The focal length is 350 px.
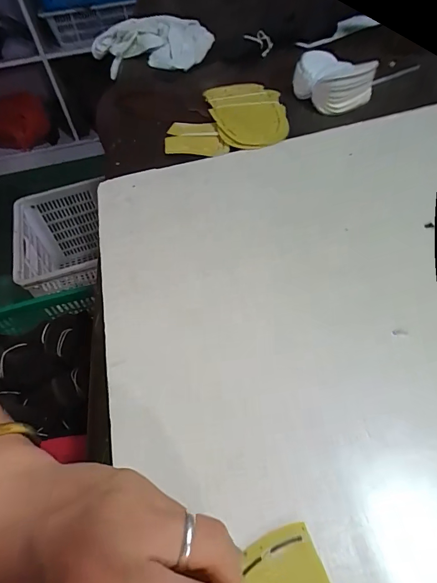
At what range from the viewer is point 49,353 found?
0.856 metres

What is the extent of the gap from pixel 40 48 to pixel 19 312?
152.2 cm

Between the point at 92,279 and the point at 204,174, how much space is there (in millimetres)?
703

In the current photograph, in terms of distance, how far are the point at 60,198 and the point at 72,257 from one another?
0.272 m

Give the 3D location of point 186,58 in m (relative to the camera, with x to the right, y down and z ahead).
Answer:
(-0.069, -0.495, 0.744)

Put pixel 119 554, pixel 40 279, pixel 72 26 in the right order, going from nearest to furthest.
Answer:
pixel 119 554, pixel 40 279, pixel 72 26

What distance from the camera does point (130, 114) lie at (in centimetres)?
57.9

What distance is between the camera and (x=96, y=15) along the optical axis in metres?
1.599

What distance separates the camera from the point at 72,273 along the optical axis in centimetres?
101.1

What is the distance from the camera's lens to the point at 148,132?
1.818 ft

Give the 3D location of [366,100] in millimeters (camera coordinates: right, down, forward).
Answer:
(215, -277, 510)

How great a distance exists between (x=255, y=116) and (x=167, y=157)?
149 mm

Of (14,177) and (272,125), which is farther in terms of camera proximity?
(14,177)

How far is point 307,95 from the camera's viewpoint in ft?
1.725

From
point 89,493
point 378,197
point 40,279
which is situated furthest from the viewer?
point 40,279

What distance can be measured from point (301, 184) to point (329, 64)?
194 mm

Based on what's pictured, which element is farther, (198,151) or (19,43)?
(19,43)

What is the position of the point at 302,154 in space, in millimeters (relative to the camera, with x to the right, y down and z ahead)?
(107, -174, 446)

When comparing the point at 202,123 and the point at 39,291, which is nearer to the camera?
the point at 202,123

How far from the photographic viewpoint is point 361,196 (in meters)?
0.496

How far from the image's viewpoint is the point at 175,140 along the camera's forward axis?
46.1cm

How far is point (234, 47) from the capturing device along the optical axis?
0.729 meters

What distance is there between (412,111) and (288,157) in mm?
174
